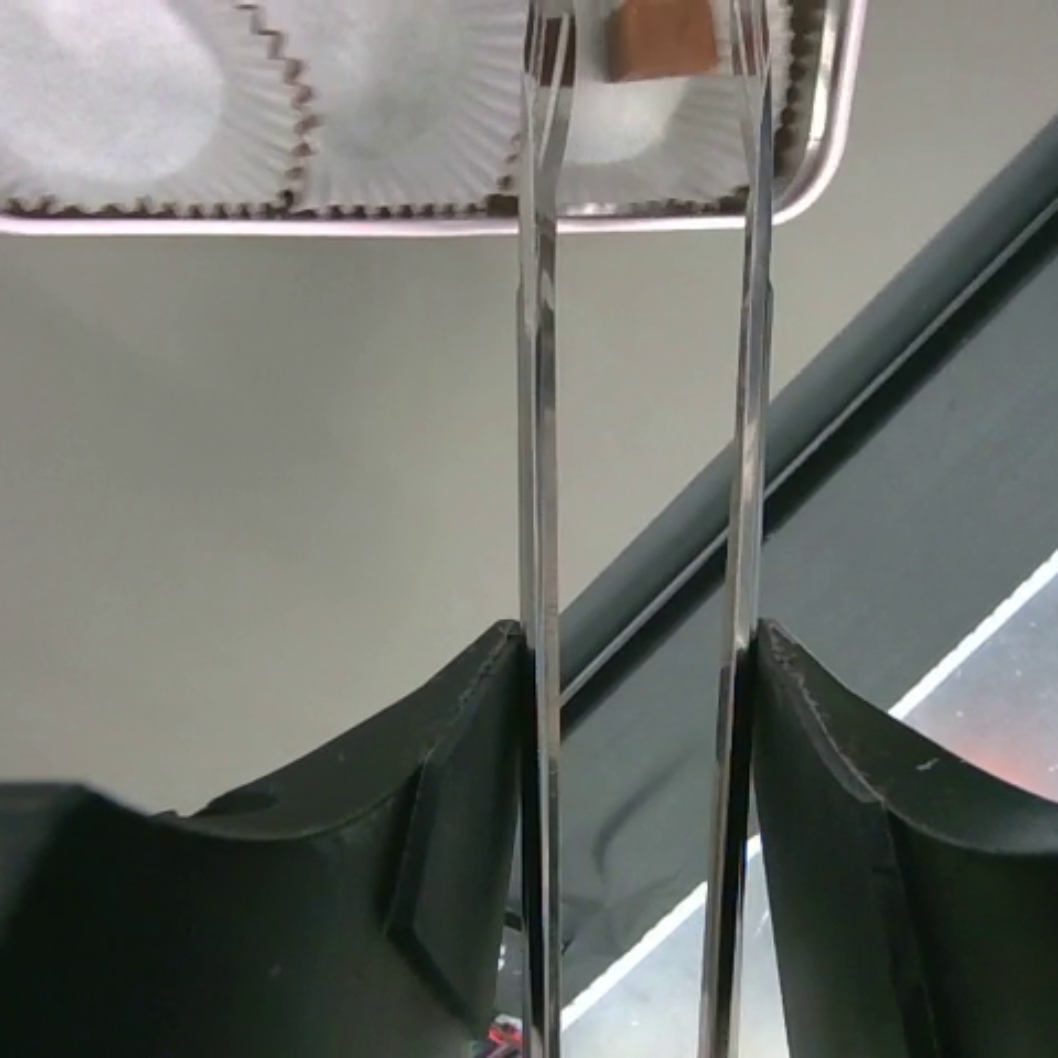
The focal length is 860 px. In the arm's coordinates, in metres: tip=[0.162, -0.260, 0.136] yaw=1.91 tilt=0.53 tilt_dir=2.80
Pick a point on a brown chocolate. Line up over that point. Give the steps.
Brown chocolate: at (660, 38)
Spot straight below the gripper: (491, 418)
Error right in the picture: about 0.037 m
Error up in the picture: about 0.097 m
Picture right, in the arm's axes = (cos(yaw), sin(yaw)) = (cos(1.91), sin(1.91)) = (-0.333, 0.943)
Picture up, in the arm's axes = (-sin(yaw), cos(yaw)) = (-0.943, -0.333)
Move = error right * picture right + error up * picture up = 0.037 * (-0.333, 0.943) + 0.097 * (-0.943, -0.333) = (-0.104, 0.003) m
Goal = tip + move = (0.162, -0.260) + (-0.104, 0.003) = (0.058, -0.257) m
Distance to move = sqrt((-0.104)^2 + 0.003^2) = 0.104 m
Lined up to begin with (within 0.02 m)? 0.104 >= 0.02, so no
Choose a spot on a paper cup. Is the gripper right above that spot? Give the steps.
Paper cup: at (54, 104)
Spot straight below the gripper: (491, 418)
Error right in the picture: about -0.086 m
Error up in the picture: about 0.086 m
Picture right, in the arm's axes = (cos(yaw), sin(yaw)) = (cos(1.91), sin(1.91)) = (-0.333, 0.943)
Picture up, in the arm's axes = (-sin(yaw), cos(yaw)) = (-0.943, -0.333)
Move = error right * picture right + error up * picture up = -0.086 * (-0.333, 0.943) + 0.086 * (-0.943, -0.333) = (-0.052, -0.110) m
Goal = tip + move = (0.162, -0.260) + (-0.052, -0.110) = (0.110, -0.370) m
Distance to move = sqrt((-0.052)^2 + (-0.110)^2) = 0.122 m
Lined up (within 0.02 m)? 0.122 >= 0.02, so no
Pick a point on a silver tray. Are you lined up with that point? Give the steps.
Silver tray: at (812, 133)
Spot straight below the gripper: (491, 418)
Error right in the picture: about 0.070 m
Error up in the picture: about 0.077 m
Picture right, in the arm's axes = (cos(yaw), sin(yaw)) = (cos(1.91), sin(1.91)) = (-0.333, 0.943)
Picture up, in the arm's axes = (-sin(yaw), cos(yaw)) = (-0.943, -0.333)
Move = error right * picture right + error up * picture up = 0.070 * (-0.333, 0.943) + 0.077 * (-0.943, -0.333) = (-0.096, 0.040) m
Goal = tip + move = (0.162, -0.260) + (-0.096, 0.040) = (0.066, -0.220) m
Distance to move = sqrt((-0.096)^2 + 0.040^2) = 0.104 m
Lined up (within 0.02 m)? 0.104 >= 0.02, so no
